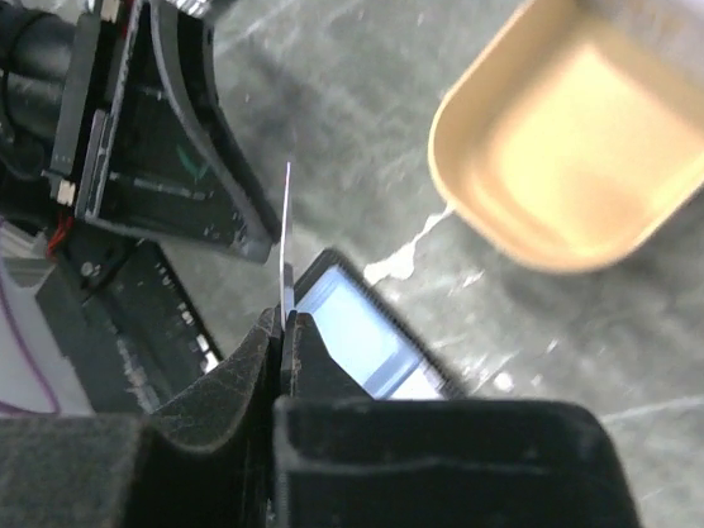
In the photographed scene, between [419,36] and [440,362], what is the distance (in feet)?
0.584

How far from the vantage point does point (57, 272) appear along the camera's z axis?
426 millimetres

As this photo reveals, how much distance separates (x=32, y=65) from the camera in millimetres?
230

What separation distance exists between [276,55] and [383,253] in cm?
15.0

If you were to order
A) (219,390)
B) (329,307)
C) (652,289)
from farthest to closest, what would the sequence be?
(329,307) > (652,289) > (219,390)

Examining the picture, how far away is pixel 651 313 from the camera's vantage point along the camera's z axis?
250mm

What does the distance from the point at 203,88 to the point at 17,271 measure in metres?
0.291

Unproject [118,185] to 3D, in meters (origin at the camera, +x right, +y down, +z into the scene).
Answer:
(-0.106, -0.036, 0.241)

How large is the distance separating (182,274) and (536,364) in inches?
9.19

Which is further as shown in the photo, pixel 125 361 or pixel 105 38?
pixel 125 361

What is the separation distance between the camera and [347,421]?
33 mm

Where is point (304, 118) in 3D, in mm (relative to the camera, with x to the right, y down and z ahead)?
(-30, -90, 336)

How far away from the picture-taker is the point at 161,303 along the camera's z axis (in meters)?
0.380

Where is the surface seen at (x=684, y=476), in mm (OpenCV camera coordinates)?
(139, 89, 241)

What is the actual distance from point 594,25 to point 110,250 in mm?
336

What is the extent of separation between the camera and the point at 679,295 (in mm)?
245

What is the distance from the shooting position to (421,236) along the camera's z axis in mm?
298

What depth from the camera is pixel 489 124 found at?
0.277 metres

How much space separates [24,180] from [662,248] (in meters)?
0.388

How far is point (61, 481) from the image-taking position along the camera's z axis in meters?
0.030

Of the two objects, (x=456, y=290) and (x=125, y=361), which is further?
(x=125, y=361)

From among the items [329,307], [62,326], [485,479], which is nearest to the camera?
[485,479]

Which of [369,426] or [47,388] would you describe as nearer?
[369,426]
